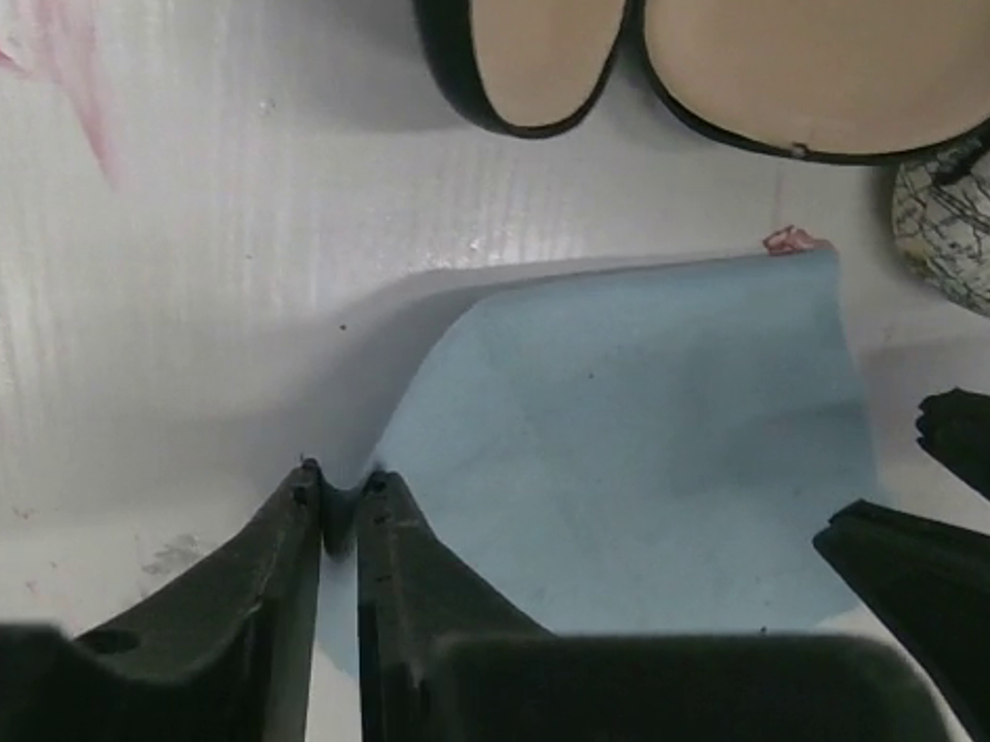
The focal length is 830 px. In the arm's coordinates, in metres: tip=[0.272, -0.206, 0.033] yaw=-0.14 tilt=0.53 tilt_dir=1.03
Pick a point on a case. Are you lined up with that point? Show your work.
Case: pixel (835, 17)
Spot straight below the gripper: (328, 444)
Offset right in the image ≈ 0.074 m
Offset up in the image ≈ 0.078 m
Image right, in the arm's axes = (cos(yaw), sin(yaw)) = (cos(-0.14), sin(-0.14)) = (0.990, -0.140)
Image up, in the arm's axes = (-sin(yaw), cos(yaw)) = (0.140, 0.990)
Move = offset right · image right + offset up · image up = 0.074 · (0.990, -0.140) + 0.078 · (0.140, 0.990) = (0.084, 0.067) m
Target = tip + move = (0.272, -0.206) + (0.084, 0.067) = (0.356, -0.139) m
Length of the move = √(0.084² + 0.067²) = 0.107 m
Lined up (within 0.02 m)? 0.107 ≥ 0.02, so no
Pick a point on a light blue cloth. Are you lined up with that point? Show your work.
Light blue cloth: pixel (631, 444)
Spot straight below the gripper: (328, 444)
Offset right in the image ≈ 0.067 m
Offset up in the image ≈ -0.007 m
Image right, in the arm's axes = (cos(yaw), sin(yaw)) = (cos(-0.14), sin(-0.14)) = (0.990, -0.140)
Image up, in the arm's axes = (-sin(yaw), cos(yaw)) = (0.140, 0.990)
Move = offset right · image right + offset up · image up = 0.067 · (0.990, -0.140) + (-0.007) · (0.140, 0.990) = (0.065, -0.016) m
Target = tip + move = (0.272, -0.206) + (0.065, -0.016) = (0.337, -0.222) m
Length of the move = √(0.065² + (-0.016)²) = 0.067 m
Lined up (within 0.02 m)? 0.067 ≥ 0.02, so no
